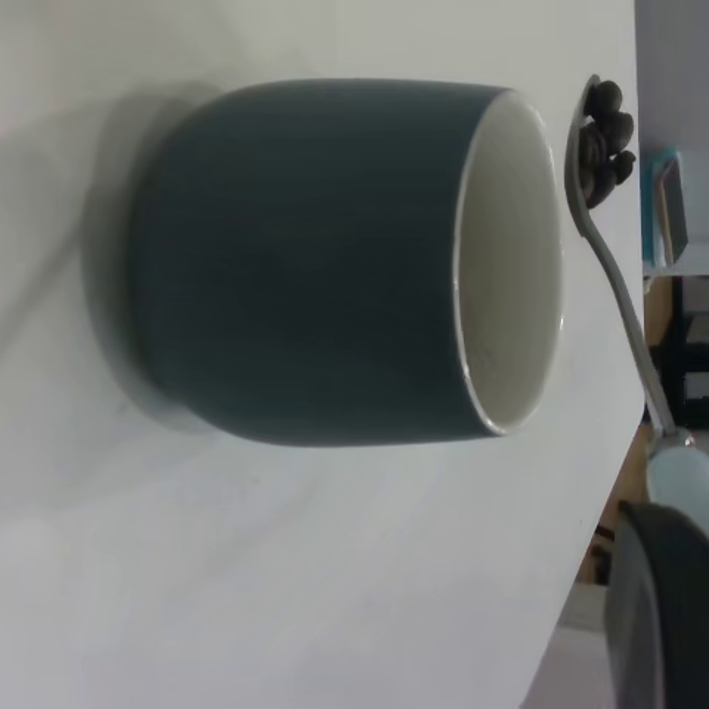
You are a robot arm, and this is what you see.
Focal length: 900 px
[request] the grey cup, width
A rough figure will do. Use a full sentence.
[reply] The grey cup is roughly 117 mm across.
